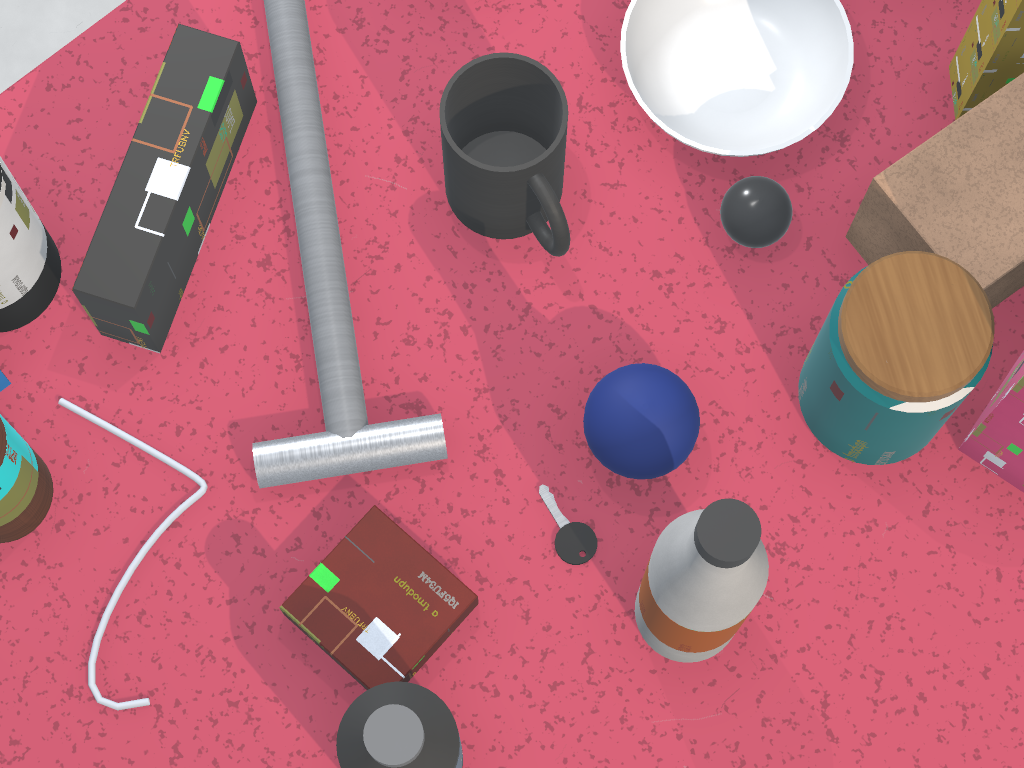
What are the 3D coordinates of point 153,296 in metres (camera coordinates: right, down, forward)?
(-0.204, -0.050, 1.158)

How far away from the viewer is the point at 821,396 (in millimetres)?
1138

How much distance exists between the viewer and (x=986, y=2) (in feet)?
3.821

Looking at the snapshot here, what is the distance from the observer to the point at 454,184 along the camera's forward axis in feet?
3.884

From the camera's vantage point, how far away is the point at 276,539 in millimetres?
1182

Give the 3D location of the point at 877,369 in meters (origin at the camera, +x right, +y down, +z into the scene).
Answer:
(0.190, -0.008, 1.059)

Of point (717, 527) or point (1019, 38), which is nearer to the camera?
point (717, 527)

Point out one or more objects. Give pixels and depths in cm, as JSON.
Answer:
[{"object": "box", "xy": [379, 603], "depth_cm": 114.4}, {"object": "ball", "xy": [756, 212], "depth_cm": 119.3}]

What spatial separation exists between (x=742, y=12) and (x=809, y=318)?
200 millimetres

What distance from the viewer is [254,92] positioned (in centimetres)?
124.1

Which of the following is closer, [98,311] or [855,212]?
[98,311]

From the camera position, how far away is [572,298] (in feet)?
4.010

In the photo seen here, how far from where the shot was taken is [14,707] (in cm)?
115.6

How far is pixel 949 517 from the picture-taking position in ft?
3.893

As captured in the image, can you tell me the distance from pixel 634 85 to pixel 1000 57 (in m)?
0.213

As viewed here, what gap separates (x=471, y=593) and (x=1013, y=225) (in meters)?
0.365

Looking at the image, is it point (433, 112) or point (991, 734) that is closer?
point (991, 734)

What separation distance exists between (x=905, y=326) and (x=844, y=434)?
10.4 cm
